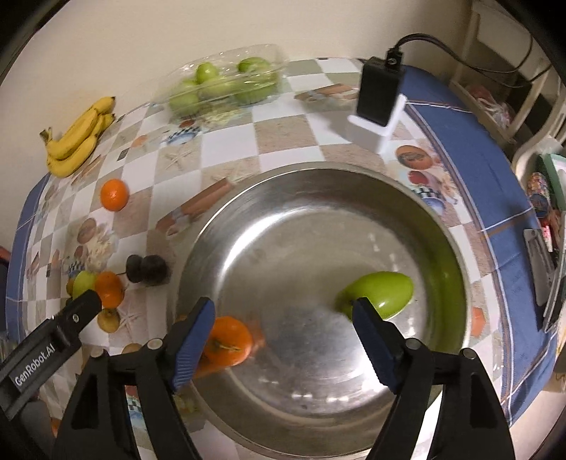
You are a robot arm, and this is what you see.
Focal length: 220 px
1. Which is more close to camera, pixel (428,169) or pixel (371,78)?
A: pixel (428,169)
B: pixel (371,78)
B: pixel (371,78)
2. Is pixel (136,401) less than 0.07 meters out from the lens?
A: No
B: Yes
A: No
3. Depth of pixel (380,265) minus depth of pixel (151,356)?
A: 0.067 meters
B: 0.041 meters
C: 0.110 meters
C: 0.110 meters
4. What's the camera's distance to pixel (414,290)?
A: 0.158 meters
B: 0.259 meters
A: 0.158 meters
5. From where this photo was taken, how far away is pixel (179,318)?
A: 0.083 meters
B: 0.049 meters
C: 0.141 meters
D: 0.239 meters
C: 0.141 meters
